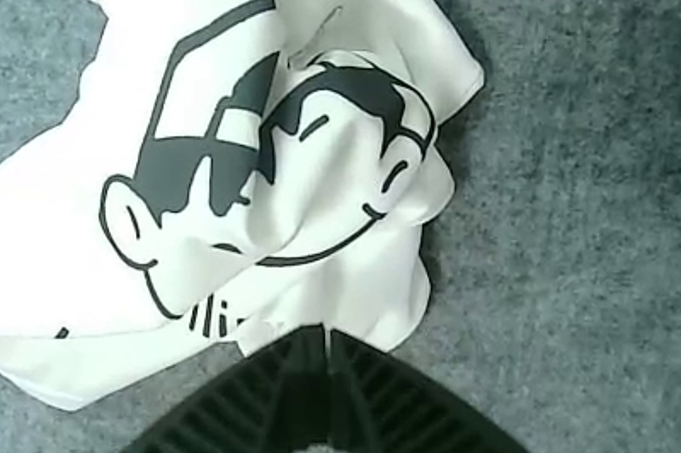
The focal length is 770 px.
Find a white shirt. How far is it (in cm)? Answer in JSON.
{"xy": [196, 94], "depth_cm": 19.3}
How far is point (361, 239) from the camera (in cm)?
24.7
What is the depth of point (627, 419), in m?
0.26
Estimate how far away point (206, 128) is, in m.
0.19
